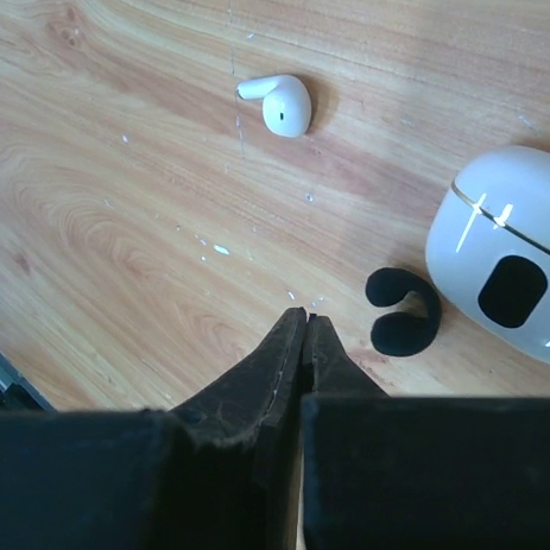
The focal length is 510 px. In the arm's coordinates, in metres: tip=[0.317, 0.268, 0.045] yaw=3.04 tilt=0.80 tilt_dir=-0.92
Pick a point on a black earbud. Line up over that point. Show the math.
Black earbud: pixel (404, 333)
Spot straight below the gripper: (363, 290)
Error right in the picture ≈ 0.021 m
Error up in the picture ≈ -0.006 m
Picture right, in the arm's axes = (cos(yaw), sin(yaw)) = (cos(3.04), sin(3.04)) = (-0.995, 0.101)
Picture up, in the arm's axes = (-sin(yaw), cos(yaw)) = (-0.101, -0.995)
Move = error right × picture right + error up × picture up = 0.021 × (-0.995, 0.101) + (-0.006) × (-0.101, -0.995) = (-0.020, 0.008) m
Target = tip + move = (0.317, 0.268) + (-0.020, 0.008) = (0.297, 0.276) m
Length of the move = √((-0.020)² + 0.008²) = 0.022 m
Lined up already (within 0.02 m)? 0.022 ≥ 0.02, so no
